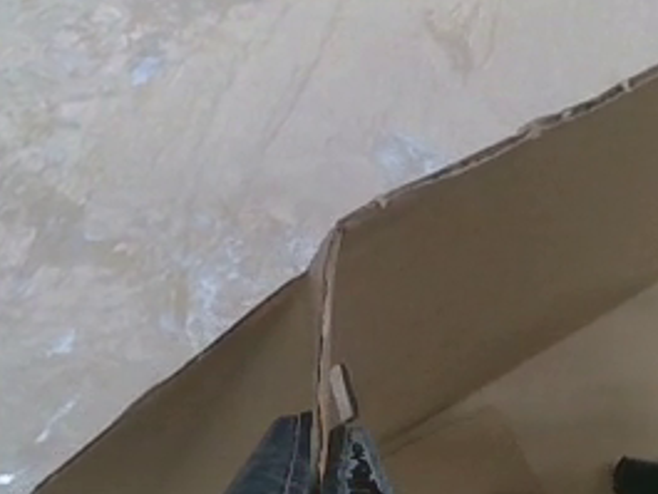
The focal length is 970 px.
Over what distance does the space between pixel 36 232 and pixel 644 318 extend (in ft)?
0.765

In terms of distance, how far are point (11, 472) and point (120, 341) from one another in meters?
0.059

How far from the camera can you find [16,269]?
1.190 ft

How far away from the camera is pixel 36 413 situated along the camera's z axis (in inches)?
13.57

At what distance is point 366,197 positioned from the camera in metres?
0.394

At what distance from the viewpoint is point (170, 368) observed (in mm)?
356

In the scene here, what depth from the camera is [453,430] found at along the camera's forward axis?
34.7 centimetres

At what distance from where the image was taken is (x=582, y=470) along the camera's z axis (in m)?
0.348

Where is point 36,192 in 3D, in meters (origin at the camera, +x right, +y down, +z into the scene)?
(-0.111, -0.021, 0.375)

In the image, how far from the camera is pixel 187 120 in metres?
0.395

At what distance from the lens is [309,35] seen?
1.369 feet

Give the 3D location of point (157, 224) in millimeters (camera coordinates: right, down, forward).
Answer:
(-66, -8, 377)

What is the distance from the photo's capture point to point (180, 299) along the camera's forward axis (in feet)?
1.205

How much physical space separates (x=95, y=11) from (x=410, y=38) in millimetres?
133

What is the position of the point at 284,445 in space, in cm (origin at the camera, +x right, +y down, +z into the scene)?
(-0.6, 2.7, 12.9)
